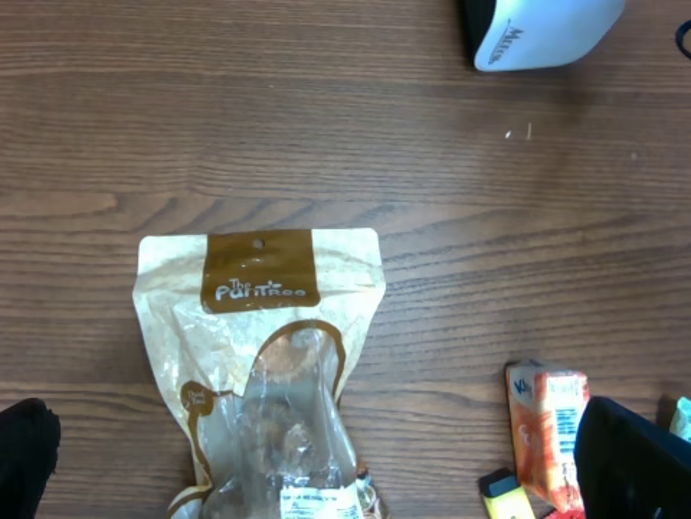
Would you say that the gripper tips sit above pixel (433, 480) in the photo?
Yes.
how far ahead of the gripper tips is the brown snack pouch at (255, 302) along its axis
Looking down the gripper's axis, the fingertips are behind the brown snack pouch at (255, 302) by 16.5 cm.
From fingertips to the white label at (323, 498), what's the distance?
The separation between the fingertips and the white label at (323, 498) measures 19.5 cm.
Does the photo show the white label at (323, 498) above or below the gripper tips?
In the photo, the white label at (323, 498) is below the gripper tips.
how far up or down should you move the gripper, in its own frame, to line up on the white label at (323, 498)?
In the gripper's frame, the vertical correction needed to align with the white label at (323, 498) is 16.3 cm down.
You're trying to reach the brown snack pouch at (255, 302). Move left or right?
From the hand's current position, the brown snack pouch at (255, 302) is to the left.
